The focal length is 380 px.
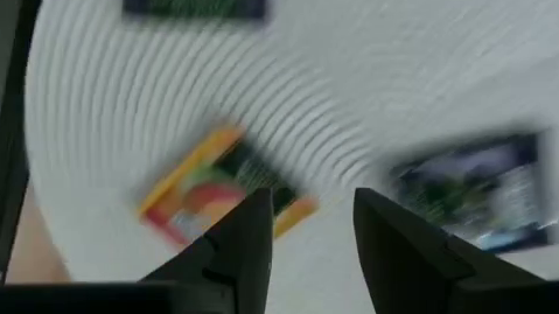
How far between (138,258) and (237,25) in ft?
0.45

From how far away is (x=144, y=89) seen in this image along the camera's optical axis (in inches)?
6.90

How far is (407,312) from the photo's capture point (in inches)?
2.88

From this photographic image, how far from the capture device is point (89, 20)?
16.4cm

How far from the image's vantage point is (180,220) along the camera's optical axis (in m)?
0.20

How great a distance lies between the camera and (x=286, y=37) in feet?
0.54

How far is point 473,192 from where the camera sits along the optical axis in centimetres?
18.6

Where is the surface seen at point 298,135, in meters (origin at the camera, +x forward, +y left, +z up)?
(0.181, -0.009, 0.010)

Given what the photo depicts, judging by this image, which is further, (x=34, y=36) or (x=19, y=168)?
(x=19, y=168)

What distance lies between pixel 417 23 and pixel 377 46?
0.02 m

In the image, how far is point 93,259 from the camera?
216 millimetres

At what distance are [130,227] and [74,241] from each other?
3.5 cm

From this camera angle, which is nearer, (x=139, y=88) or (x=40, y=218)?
(x=139, y=88)

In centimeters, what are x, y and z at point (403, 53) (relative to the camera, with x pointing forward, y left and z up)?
(16.3, -5.4, 4.6)

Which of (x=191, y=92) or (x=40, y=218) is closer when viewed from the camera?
(x=191, y=92)

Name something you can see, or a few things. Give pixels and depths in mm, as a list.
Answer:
- orange-and-white packet [218, 186]: 189 mm

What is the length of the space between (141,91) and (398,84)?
11.8 cm

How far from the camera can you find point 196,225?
198mm
